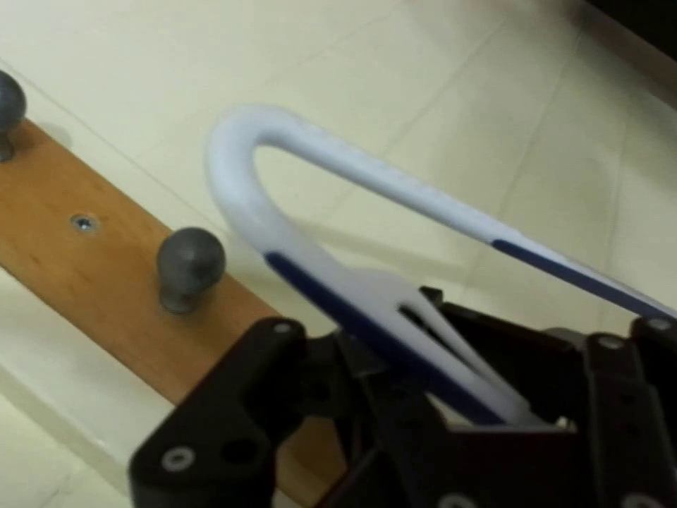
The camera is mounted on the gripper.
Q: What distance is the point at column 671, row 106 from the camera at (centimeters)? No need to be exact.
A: 65
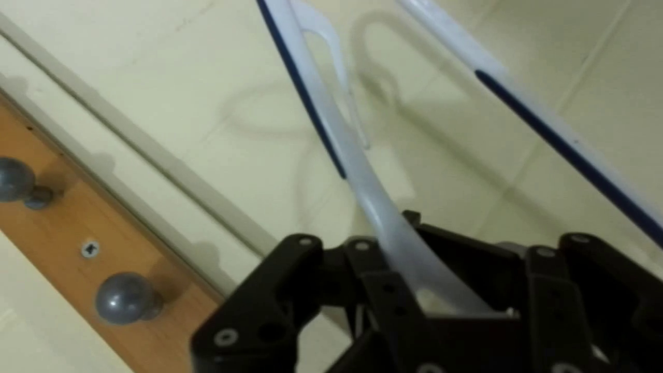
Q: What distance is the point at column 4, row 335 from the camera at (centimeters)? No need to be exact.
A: 18
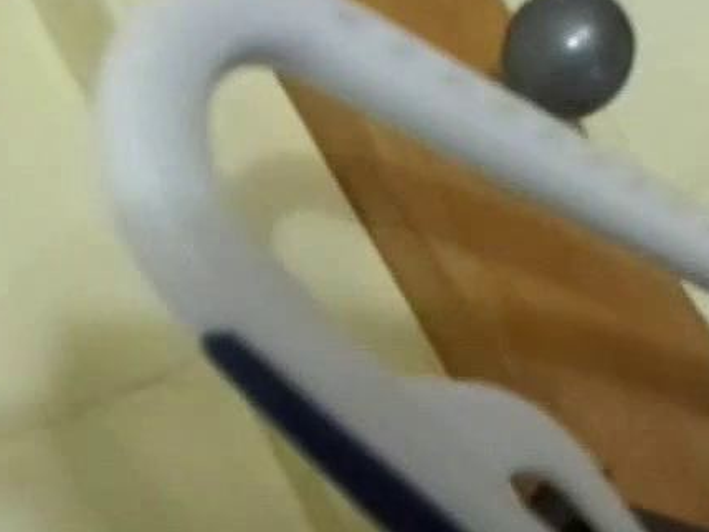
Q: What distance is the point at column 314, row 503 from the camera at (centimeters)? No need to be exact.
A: 19
